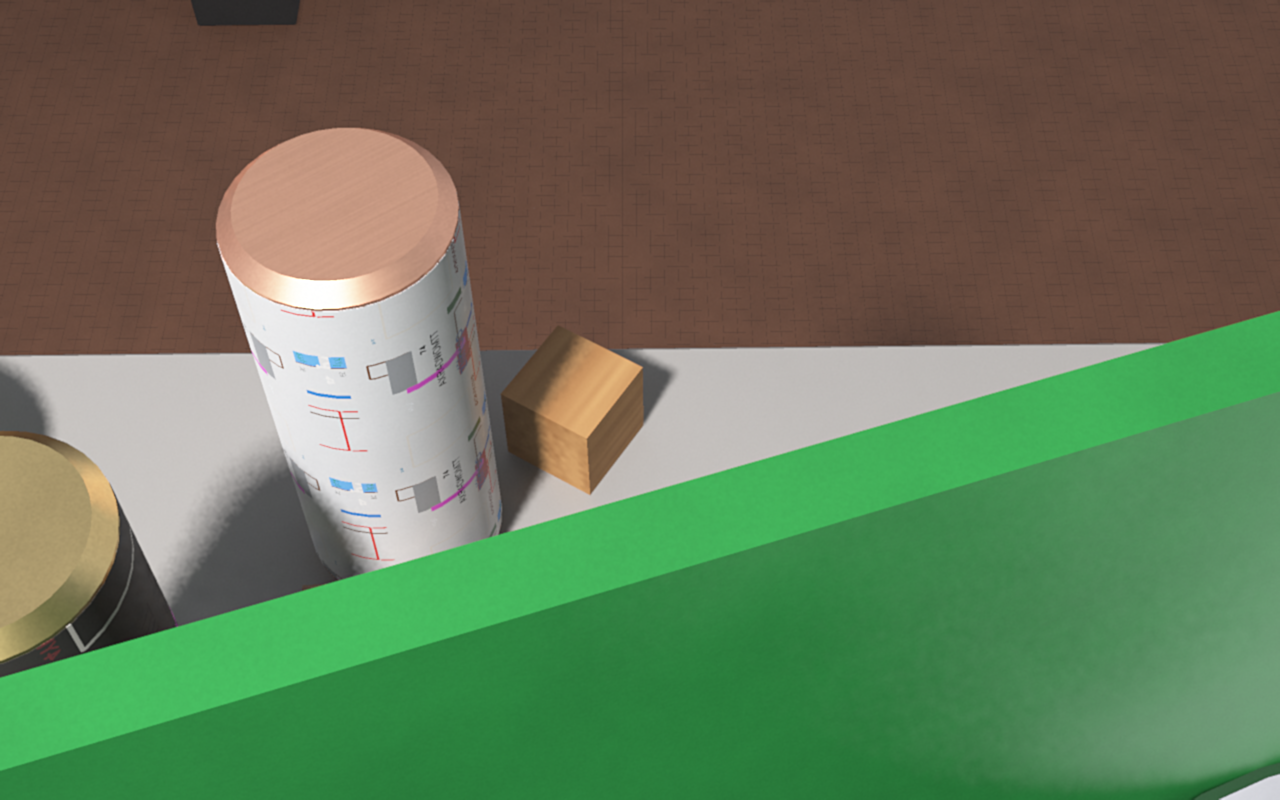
Subtracting the depth of the spot at (x=1122, y=634) from that of the block @ (x=573, y=409) gives 18.4 cm.
The straight-line distance between the can @ (x=365, y=343) and the block @ (x=573, y=409) is 10.7 cm.
Given the spot at (x=822, y=39) and the spot at (x=357, y=143), the farther one from the lens is the spot at (x=822, y=39).
